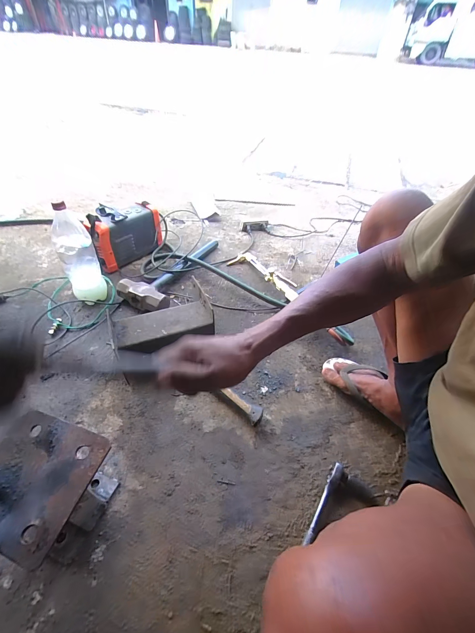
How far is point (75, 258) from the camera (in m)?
0.764
